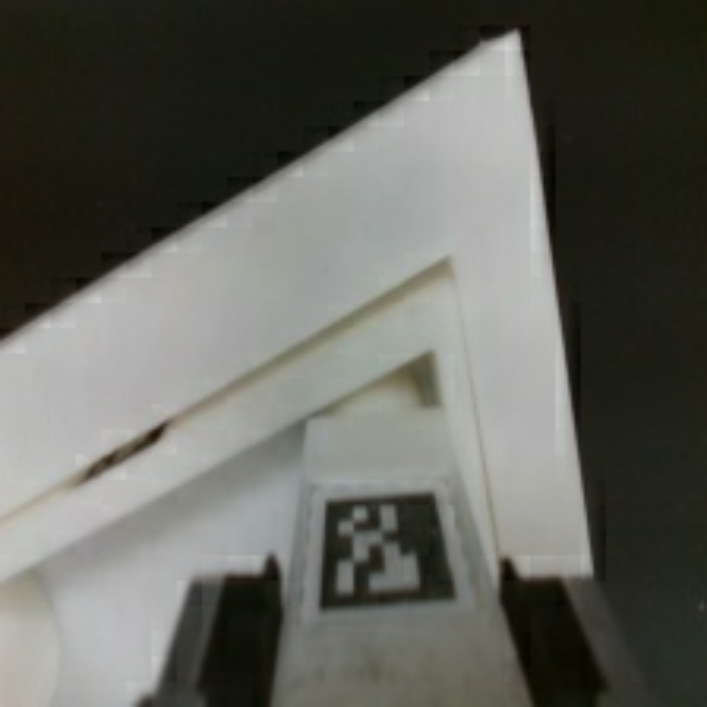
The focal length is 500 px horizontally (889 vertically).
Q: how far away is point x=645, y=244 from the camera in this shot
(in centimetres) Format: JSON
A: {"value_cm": 13.3}
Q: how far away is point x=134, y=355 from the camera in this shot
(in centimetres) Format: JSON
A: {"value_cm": 10.8}
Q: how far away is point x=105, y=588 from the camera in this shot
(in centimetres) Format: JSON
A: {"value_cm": 14.5}
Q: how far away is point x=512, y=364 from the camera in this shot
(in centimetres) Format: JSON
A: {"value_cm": 10.8}
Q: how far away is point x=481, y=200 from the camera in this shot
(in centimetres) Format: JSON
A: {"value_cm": 10.3}
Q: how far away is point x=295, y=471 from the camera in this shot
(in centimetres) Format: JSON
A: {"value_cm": 14.0}
